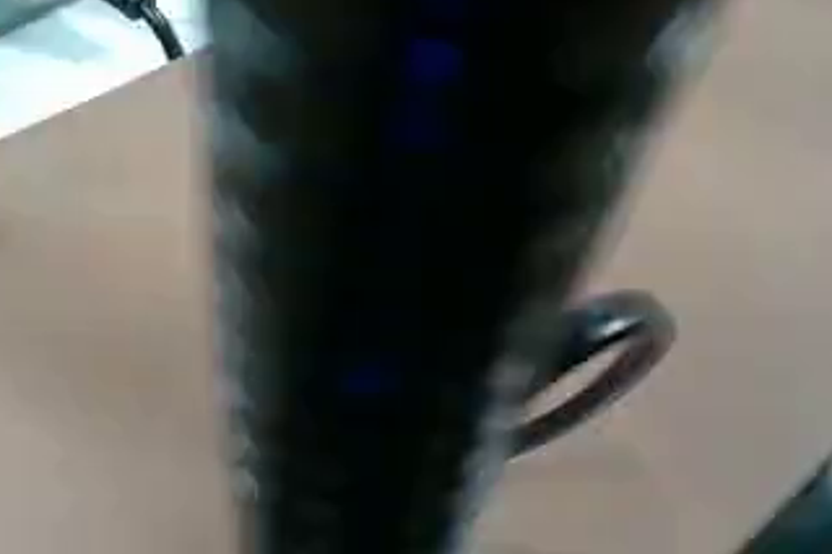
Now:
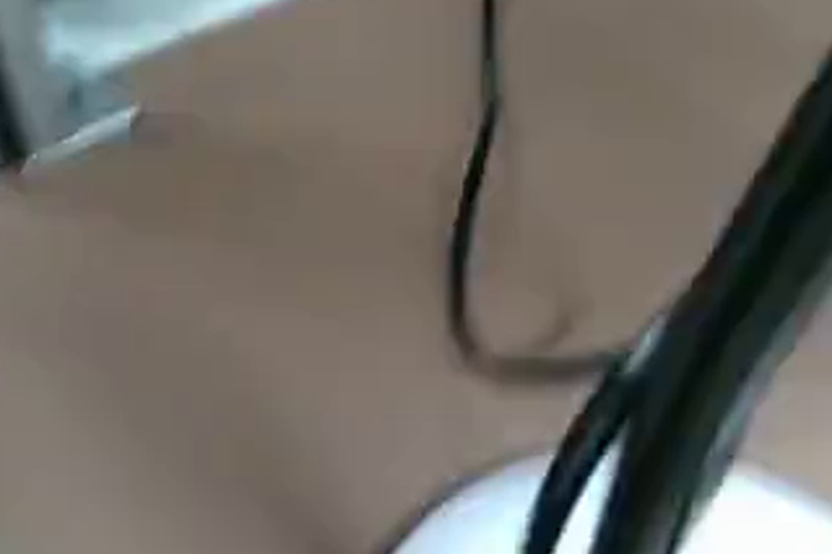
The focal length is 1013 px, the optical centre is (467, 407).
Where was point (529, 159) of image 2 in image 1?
hidden
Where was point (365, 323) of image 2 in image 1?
[200, 442]
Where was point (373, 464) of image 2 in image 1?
out of view
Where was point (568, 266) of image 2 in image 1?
hidden
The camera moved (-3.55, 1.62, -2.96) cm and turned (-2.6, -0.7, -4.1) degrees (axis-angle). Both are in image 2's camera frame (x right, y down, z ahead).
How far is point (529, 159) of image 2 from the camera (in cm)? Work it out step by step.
In image 1: hidden, so can't triangulate
Estimated depth: about 33.6 cm
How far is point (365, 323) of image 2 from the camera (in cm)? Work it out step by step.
In image 1: (200, 442)
Lens distortion: small
Without the rotation = (200, 442) rotated by (2.6, 0.7, 4.1) degrees = (213, 377)
Shift in x = 213 - 365 = -152 px
Pixels from centre = 213 - 467 = -254 px
Depth = (focal length * move right - pixels from centre * move ahead) / shift = (1013 * (-3.55) - (-254) * (-2.96)) / (-152) = (-3596.15 - 751.84) / (-152) = -4347.99 / (-152) = 28.6 cm
